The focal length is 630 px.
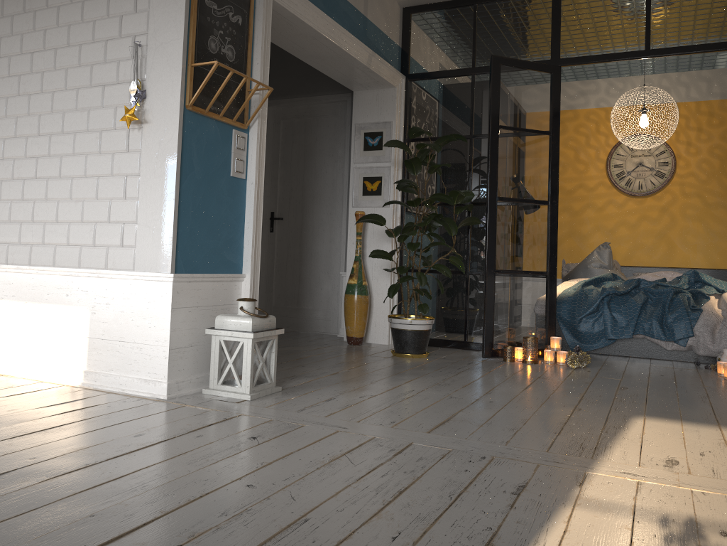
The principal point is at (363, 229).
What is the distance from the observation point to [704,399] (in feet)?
11.4

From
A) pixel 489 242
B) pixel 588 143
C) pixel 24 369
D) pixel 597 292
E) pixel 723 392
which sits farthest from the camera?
pixel 588 143

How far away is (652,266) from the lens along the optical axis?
708 cm

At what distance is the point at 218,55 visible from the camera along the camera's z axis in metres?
3.31

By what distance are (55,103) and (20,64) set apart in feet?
1.30

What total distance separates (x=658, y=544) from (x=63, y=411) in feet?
7.54

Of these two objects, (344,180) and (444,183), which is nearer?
(444,183)

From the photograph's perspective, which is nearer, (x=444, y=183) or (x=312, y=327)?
(x=444, y=183)

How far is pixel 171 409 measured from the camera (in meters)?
2.80

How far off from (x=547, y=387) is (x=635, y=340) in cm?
186

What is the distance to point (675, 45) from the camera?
470 cm

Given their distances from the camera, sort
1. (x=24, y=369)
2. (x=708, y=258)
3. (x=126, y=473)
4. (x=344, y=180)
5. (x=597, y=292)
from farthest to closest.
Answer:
(x=708, y=258) > (x=344, y=180) > (x=597, y=292) > (x=24, y=369) > (x=126, y=473)

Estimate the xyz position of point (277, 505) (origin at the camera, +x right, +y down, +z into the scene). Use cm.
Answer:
(-24, 76, 173)

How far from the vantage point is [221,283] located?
11.0ft

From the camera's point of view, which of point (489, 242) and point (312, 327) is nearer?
point (489, 242)

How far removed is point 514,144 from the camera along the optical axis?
487 cm

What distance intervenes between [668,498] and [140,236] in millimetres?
2476

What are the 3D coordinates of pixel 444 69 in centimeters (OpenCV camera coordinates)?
(71, -140, 547)

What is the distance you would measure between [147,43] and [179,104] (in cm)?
40

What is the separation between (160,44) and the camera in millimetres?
3126

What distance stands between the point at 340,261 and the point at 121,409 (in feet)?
11.2

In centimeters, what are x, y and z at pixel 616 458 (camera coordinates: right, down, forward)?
(92, 84, 229)

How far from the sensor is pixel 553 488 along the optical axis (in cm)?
195
